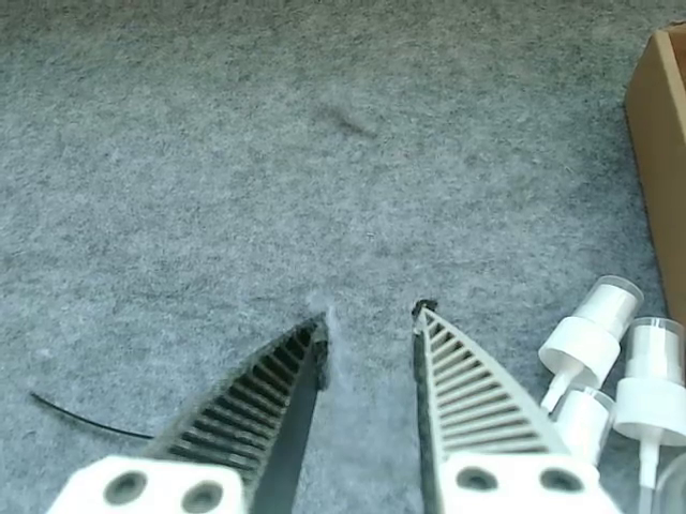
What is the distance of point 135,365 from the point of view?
0.205m

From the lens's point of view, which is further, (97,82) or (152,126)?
(97,82)

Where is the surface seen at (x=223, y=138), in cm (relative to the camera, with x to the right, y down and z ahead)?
(-6.3, -6.2, 25.8)

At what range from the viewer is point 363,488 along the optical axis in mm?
175

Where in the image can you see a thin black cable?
[87, 421]

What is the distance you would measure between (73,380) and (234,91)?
0.168m

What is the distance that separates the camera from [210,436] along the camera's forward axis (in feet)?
0.294

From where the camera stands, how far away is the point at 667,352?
170 mm

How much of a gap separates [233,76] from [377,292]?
0.158 metres

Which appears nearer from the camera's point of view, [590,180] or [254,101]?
[590,180]

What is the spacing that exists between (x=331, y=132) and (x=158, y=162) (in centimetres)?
9.2

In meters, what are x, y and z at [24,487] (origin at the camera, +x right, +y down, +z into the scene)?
(-0.124, 0.090, 0.187)

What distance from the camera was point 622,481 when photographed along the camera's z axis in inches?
6.62

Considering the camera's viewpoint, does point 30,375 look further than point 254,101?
No

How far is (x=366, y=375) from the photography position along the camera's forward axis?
0.193 metres

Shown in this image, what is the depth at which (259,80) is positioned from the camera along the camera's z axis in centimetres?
27.4

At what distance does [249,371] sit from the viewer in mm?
109

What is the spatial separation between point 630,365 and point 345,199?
0.134m
